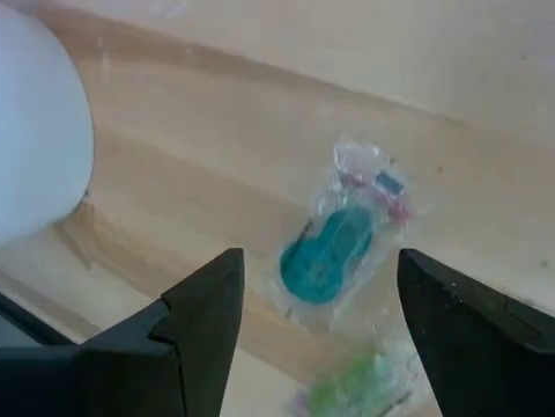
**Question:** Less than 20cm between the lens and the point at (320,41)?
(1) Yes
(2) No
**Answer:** (1)

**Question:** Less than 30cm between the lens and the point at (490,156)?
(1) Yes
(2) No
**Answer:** (1)

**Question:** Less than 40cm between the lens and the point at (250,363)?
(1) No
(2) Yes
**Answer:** (2)

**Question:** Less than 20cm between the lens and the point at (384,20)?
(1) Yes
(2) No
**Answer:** (1)

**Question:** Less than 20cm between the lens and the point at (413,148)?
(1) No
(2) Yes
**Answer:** (2)

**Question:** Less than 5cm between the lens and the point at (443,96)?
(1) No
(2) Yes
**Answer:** (1)

